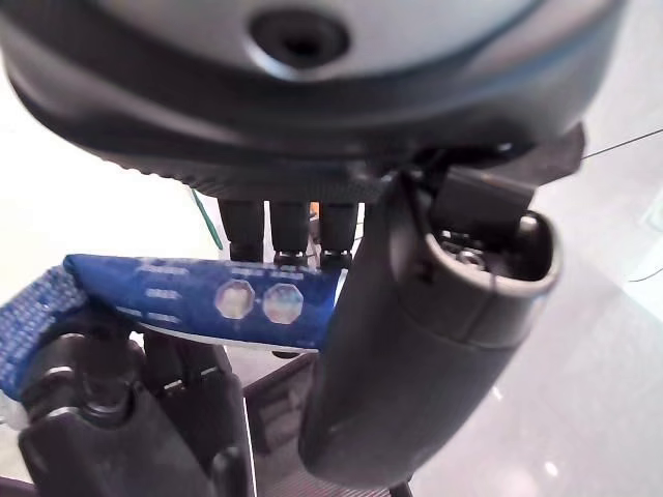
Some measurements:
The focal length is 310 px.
What depth would a depth sensor at the camera report for point [372, 225]? In inches, please. Answer in JSON.
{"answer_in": 2.5}
Work out how far point [357, 225] is from the camera's viewpoint. In inches, please. Answer in JSON.
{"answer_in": 5.5}
how far away is point [303, 159] from the camera in this shot
In inches, please. Answer in JSON.
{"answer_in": 2.1}
Pick the nearer of point [397, 399] and point [114, 417]. Answer in JSON.
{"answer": "point [397, 399]"}
Measured from the camera, is point [189, 292] farther than point [516, 75]? Answer in JSON.
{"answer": true}
Estimate the distance that separates point [516, 75] and point [372, 225]. In inches, please. Answer in JSON.
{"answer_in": 1.3}
How far is point [357, 225] from point [114, 417]? In inches, please. Answer in JSON.
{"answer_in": 4.6}
